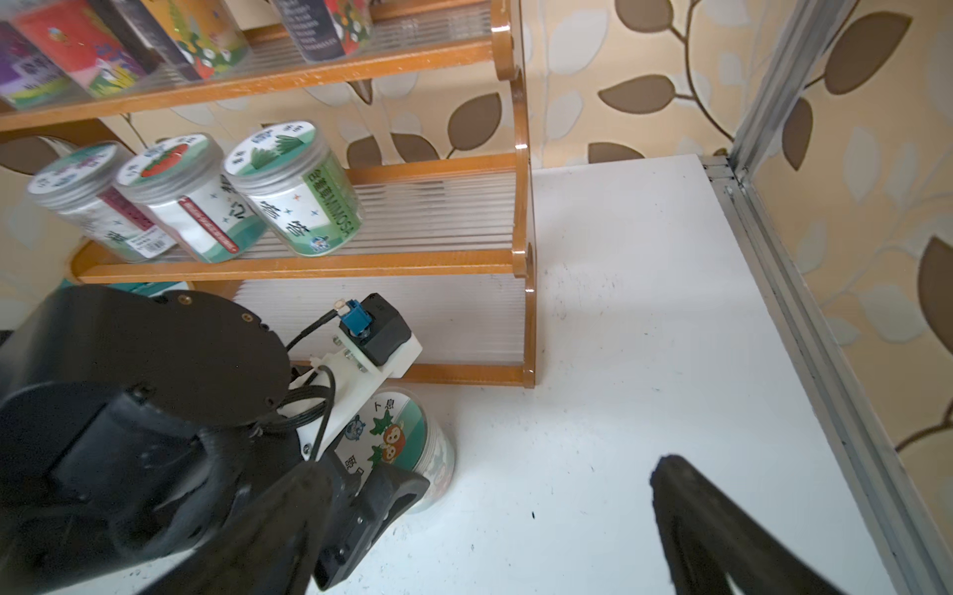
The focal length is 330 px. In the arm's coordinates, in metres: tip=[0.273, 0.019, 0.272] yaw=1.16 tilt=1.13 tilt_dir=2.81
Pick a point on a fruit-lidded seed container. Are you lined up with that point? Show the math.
Fruit-lidded seed container: pixel (173, 180)
Going straight down, the gripper lands at: (533, 539)
Offset right in the image ~ -0.269 m
Offset up in the image ~ 0.220 m
Image right, in the arm's axes = (cos(yaw), sin(yaw)) = (cos(1.16), sin(1.16)) = (0.399, 0.917)
Image up, in the arm's axes = (-sin(yaw), cos(yaw)) = (-0.917, 0.399)
Move = offset right * image right + offset up * image up = -0.269 * (0.399, 0.917) + 0.220 * (-0.917, 0.399) = (-0.309, -0.159) m
Target = tip + move = (0.273, 0.019) + (-0.309, -0.159) = (-0.036, -0.140) m
Distance to move = sqrt((-0.309)**2 + (-0.159)**2) = 0.348 m
Lined up (within 0.02 m)? 0.348 >= 0.02, so no
